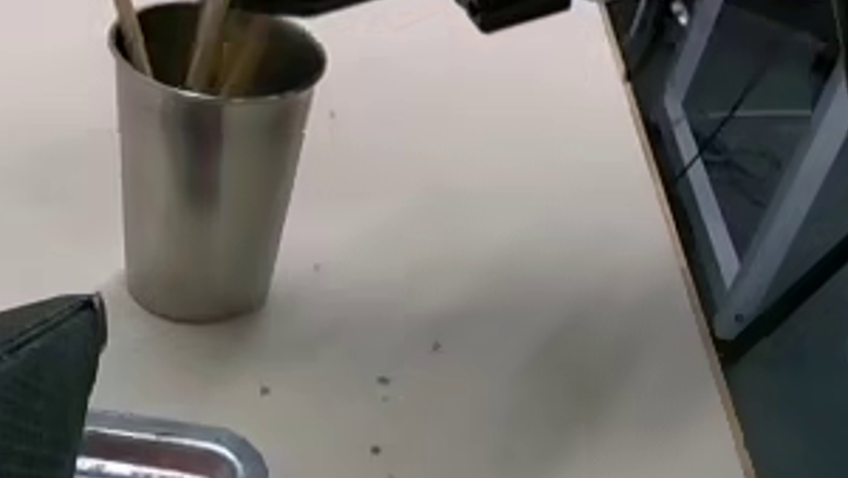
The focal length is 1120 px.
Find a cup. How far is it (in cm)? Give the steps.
Location: (204, 165)
Endpoints: (120, 161), (298, 161)
Size in the image = 298 − 120 = 178 px
Real size ≈ 5.1 cm
Depth = focal length × real size / size in the image = 1120 × 5.1 / 178 = 32.1 cm
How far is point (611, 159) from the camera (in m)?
0.489
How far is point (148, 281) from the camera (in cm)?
33.7
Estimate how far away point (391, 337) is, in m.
0.358
